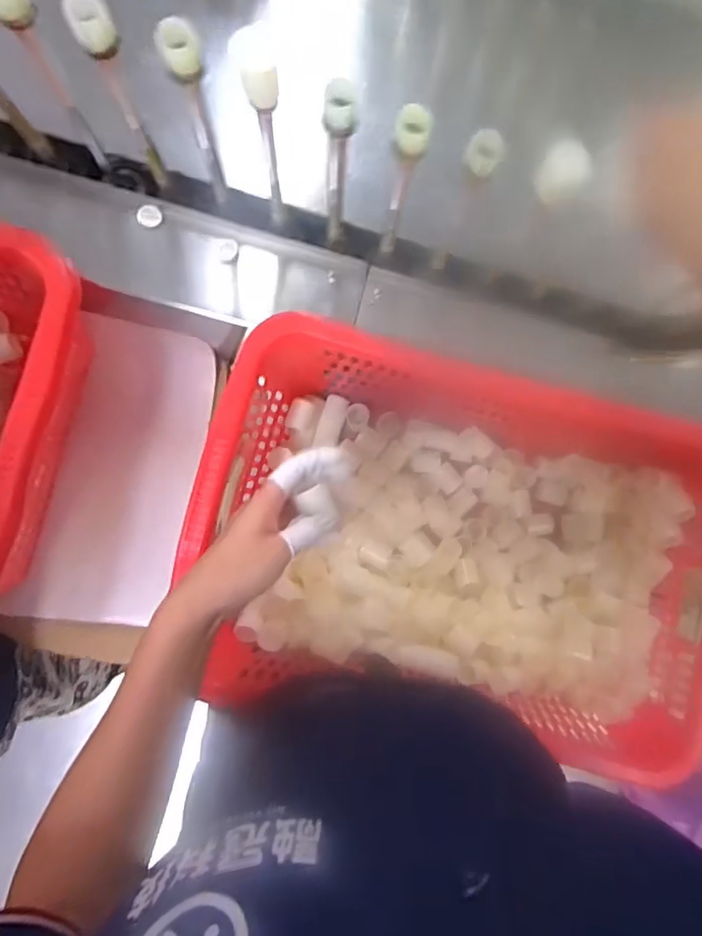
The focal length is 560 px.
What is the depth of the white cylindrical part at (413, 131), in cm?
36.7
